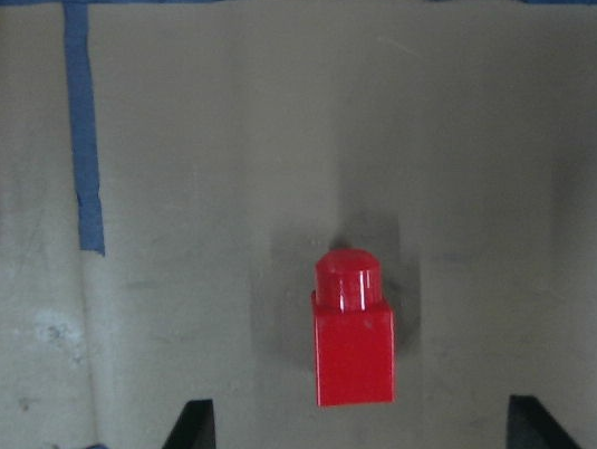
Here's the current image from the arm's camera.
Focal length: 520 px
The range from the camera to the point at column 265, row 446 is 0.240 m.
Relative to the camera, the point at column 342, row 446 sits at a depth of 0.240 m.
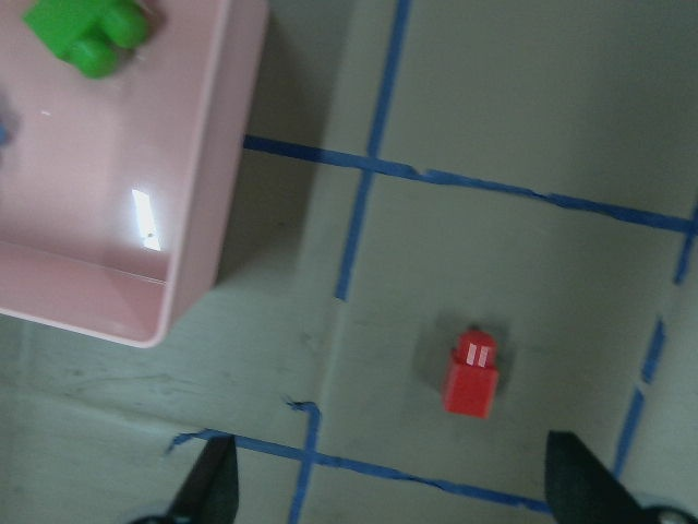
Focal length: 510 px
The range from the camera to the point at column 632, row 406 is 0.384 m.
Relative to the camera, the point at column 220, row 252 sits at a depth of 0.390 m.
